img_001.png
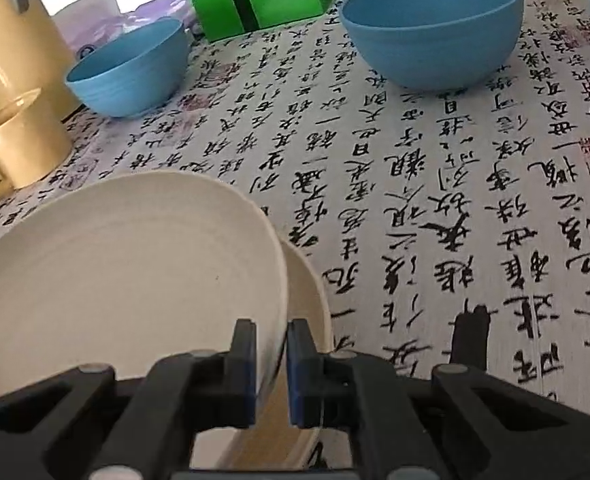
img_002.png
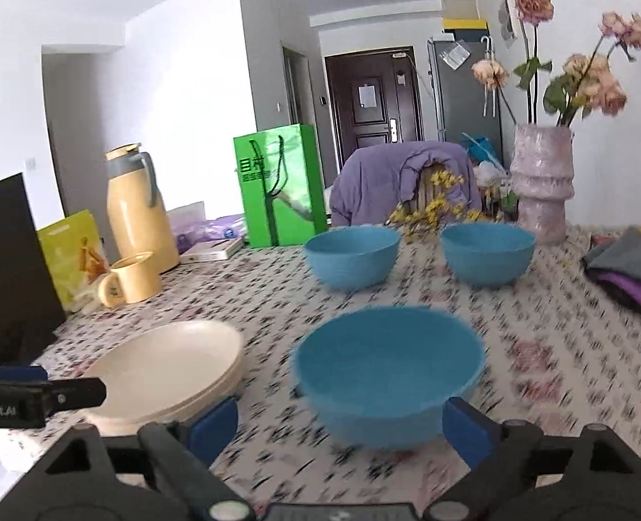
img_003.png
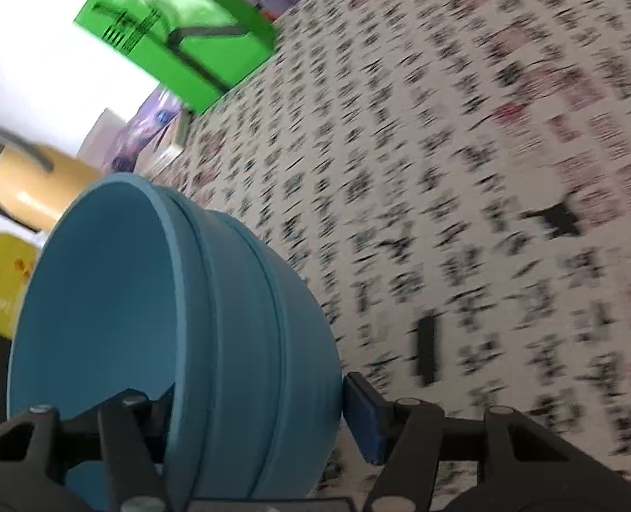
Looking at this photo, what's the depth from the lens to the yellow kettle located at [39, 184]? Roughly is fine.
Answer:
556 mm.
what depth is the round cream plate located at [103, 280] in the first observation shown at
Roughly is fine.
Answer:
225 mm.
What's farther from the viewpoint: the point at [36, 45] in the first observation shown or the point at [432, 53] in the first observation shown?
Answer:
The point at [36, 45] in the first observation shown.
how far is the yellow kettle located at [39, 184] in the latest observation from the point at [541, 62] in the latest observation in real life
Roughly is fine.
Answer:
661 mm.
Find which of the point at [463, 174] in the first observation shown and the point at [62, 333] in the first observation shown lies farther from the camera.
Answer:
The point at [463, 174] in the first observation shown.
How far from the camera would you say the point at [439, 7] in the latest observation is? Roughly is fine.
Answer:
358 mm.
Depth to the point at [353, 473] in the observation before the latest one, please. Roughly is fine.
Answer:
244 mm.
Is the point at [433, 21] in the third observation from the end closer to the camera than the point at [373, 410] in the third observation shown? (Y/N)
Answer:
N.
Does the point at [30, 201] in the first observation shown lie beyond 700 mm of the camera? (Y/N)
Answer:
N.
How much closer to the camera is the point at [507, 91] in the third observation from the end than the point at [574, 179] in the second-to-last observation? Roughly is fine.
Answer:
896 mm.
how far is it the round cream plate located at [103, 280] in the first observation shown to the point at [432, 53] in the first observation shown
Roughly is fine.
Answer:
248 mm.
